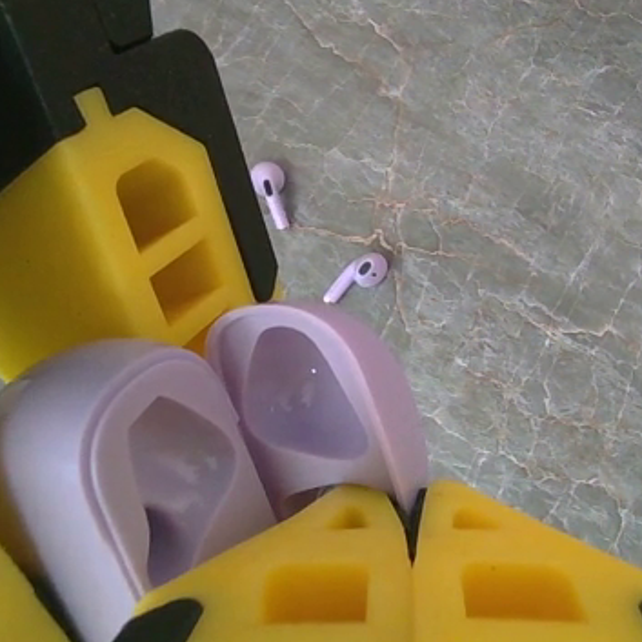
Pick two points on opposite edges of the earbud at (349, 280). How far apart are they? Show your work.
Physical span: about 3.0 cm
Endpoints: (326, 292), (386, 262)
Span in pixels = sqrt((386 - 326)^2 + (292 - 262)^2) = 67 px
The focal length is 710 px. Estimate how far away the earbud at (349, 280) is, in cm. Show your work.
Depth = focal length * physical span / span in pixels = 710 * 3.0 / 67 = 31.8 cm
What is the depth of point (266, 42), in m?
0.348
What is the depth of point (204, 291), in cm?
9.4
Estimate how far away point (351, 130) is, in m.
0.329
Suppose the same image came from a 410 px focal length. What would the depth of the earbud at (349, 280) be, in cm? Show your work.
Depth = focal length * physical span / span in pixels = 410 * 3.0 / 67 = 18.4 cm
